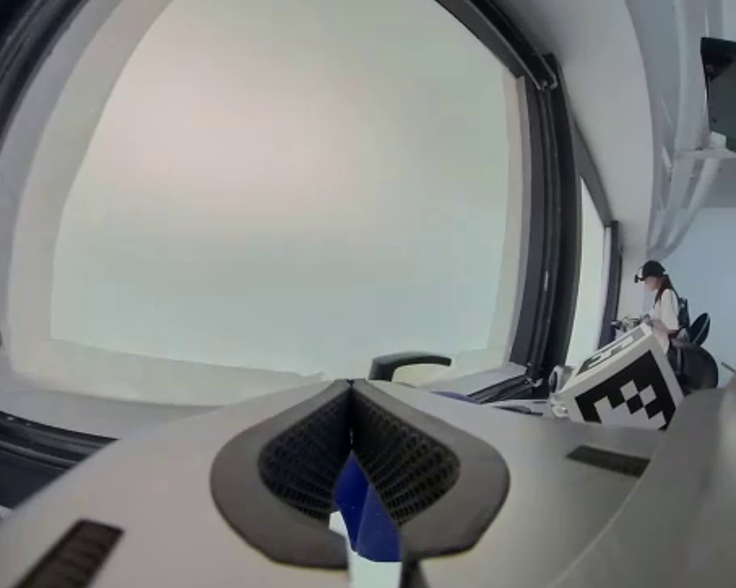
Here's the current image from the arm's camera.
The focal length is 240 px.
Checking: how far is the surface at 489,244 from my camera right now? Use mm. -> About 428mm from the camera.
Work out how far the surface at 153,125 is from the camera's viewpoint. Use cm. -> It's roughly 13.7cm from the lens.
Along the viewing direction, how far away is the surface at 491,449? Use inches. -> Its depth is about 2.3in.
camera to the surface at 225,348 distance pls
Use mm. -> Maybe 209mm.
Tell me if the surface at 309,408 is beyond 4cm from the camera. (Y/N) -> Y
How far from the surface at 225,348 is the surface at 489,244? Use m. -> 0.445m
